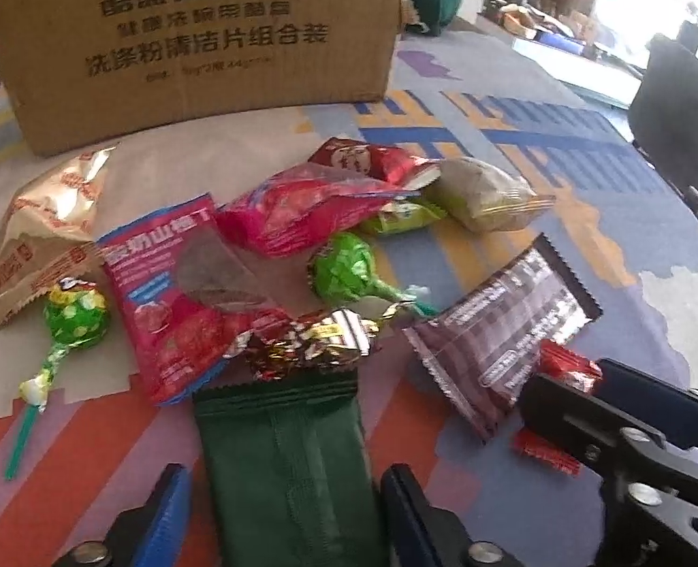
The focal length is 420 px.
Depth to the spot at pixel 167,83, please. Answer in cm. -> I'd say 20.1 cm.
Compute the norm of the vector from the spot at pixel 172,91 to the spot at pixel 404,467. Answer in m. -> Best guess: 0.222 m.
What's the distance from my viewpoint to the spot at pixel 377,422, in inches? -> Maybe 5.0 in.
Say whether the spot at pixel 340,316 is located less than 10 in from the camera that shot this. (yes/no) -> yes
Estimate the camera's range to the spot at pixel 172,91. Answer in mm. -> Its depth is about 207 mm.
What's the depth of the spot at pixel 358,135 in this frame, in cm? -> Somewhere near 23.2 cm.
